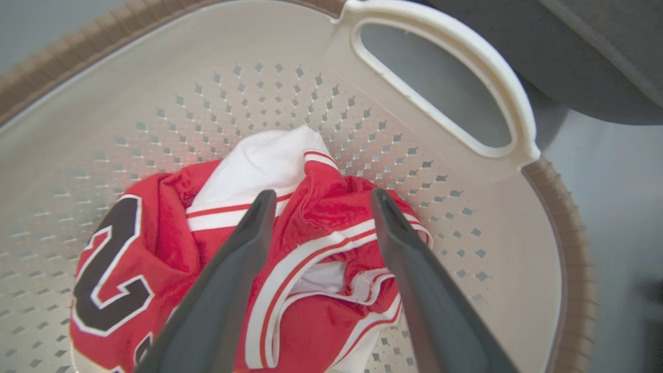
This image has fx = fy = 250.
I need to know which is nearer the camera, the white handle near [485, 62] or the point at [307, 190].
white handle near [485, 62]
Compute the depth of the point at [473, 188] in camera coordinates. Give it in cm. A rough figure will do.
14
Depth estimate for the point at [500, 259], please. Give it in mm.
130
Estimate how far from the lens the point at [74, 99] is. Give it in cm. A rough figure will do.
11
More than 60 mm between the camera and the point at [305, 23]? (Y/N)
Y
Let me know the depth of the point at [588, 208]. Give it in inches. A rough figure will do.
12
